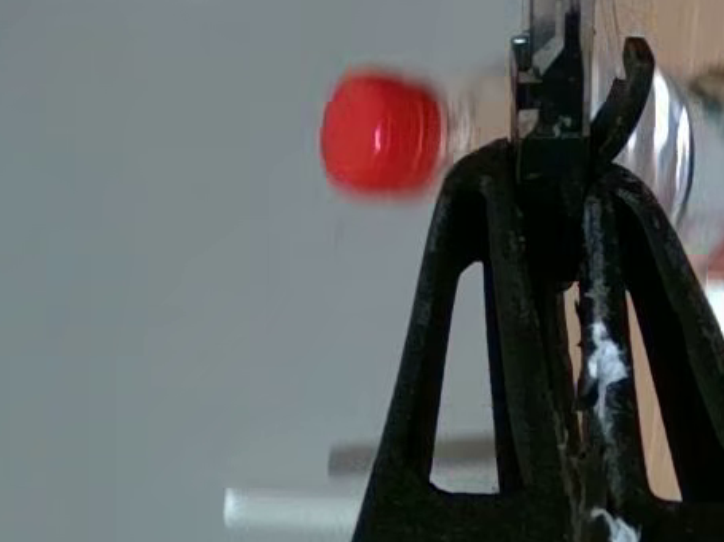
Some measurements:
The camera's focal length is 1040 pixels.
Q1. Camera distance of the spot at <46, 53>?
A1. Looks like 16.0 in.

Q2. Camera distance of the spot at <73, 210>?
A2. Looks like 16.4 in.

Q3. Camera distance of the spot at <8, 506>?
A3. Looks like 16.4 in.

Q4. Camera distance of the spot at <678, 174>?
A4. Looks like 11.4 in.

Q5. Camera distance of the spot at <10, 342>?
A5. Looks like 16.2 in.

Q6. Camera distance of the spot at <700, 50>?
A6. Looks like 18.8 in.

